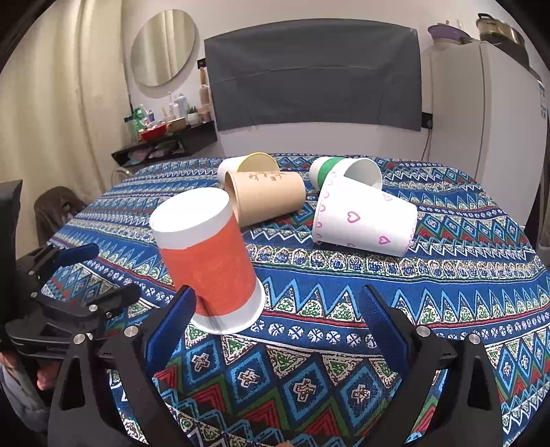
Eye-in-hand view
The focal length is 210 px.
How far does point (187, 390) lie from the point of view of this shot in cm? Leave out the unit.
10.4

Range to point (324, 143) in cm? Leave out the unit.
103.5

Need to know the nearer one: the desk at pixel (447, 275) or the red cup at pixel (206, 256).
red cup

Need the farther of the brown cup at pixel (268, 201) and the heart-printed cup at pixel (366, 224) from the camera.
brown cup

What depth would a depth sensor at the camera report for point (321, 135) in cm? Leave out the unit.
101.5

